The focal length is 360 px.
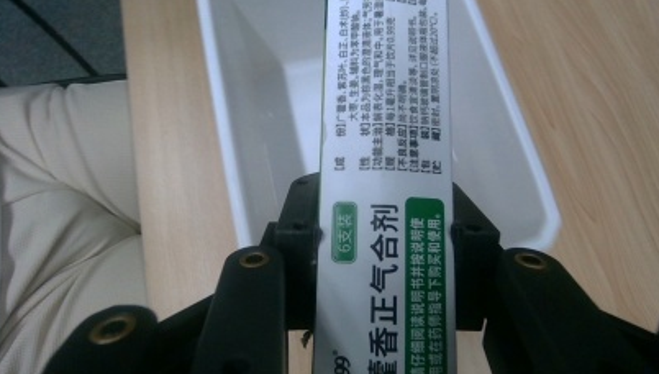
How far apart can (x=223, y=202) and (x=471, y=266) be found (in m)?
0.272

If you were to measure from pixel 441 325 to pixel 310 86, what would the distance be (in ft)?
1.023

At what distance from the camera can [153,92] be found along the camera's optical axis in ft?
1.140

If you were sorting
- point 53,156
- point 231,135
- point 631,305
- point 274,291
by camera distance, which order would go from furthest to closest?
1. point 53,156
2. point 631,305
3. point 231,135
4. point 274,291

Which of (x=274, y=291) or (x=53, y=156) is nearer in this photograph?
(x=274, y=291)

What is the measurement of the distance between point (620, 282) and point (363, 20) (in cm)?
37.0

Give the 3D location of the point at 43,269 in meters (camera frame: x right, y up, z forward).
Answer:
(-0.266, -0.077, 0.332)

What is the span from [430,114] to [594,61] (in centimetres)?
41.3

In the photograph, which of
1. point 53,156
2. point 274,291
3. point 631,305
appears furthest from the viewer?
point 53,156

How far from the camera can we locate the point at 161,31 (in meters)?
0.367

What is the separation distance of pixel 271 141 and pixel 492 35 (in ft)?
0.877

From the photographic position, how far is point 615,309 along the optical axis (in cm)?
31.3

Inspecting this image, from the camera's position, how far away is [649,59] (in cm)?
38.4

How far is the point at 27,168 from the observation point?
36.5cm

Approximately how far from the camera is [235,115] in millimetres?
230

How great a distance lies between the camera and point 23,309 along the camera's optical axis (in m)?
0.320

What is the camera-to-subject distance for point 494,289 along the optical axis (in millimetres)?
73

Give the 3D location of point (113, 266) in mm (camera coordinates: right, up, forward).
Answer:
(-215, -79, 355)

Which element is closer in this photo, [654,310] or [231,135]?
[231,135]

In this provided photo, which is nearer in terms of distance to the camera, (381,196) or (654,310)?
(381,196)

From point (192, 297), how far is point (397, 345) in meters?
0.266

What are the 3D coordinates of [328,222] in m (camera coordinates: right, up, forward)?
(0.000, -0.008, 0.080)

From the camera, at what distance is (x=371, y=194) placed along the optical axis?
80 mm
